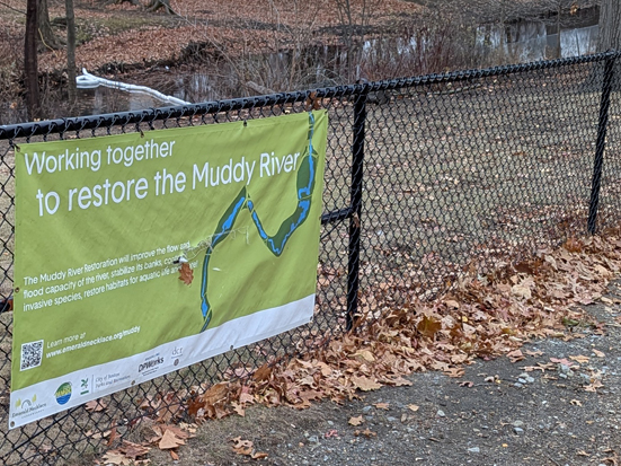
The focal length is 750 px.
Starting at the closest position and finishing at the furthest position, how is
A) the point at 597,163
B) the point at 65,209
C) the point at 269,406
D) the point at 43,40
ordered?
the point at 65,209 < the point at 269,406 < the point at 597,163 < the point at 43,40

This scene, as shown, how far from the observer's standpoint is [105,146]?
120 inches

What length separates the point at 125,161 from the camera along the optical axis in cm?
314

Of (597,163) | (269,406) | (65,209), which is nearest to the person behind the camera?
(65,209)

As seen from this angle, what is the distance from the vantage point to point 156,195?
3.29 m

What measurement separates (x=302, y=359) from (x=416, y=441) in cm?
95

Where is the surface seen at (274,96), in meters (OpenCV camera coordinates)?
(-0.19, -0.72, 3.98)

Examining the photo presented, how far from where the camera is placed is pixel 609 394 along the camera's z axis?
14.4 feet

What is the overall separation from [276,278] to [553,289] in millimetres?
2705

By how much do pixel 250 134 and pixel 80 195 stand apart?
39.2 inches

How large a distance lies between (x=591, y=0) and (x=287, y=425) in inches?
1320

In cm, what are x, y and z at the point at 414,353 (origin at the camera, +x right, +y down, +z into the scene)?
(65, 76, 474)

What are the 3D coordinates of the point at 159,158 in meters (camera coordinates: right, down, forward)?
(-0.66, -0.32, 3.27)

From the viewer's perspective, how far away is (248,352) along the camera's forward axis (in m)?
5.02

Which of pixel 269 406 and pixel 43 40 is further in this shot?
pixel 43 40

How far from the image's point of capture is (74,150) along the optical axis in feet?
9.62

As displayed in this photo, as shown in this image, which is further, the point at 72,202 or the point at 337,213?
the point at 337,213

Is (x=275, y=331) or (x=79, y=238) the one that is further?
(x=275, y=331)

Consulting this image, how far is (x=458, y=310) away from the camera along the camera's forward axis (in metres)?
5.33

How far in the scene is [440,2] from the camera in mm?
28699

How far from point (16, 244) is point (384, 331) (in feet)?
8.85

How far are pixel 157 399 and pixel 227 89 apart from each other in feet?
41.1

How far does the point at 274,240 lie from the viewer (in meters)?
3.97
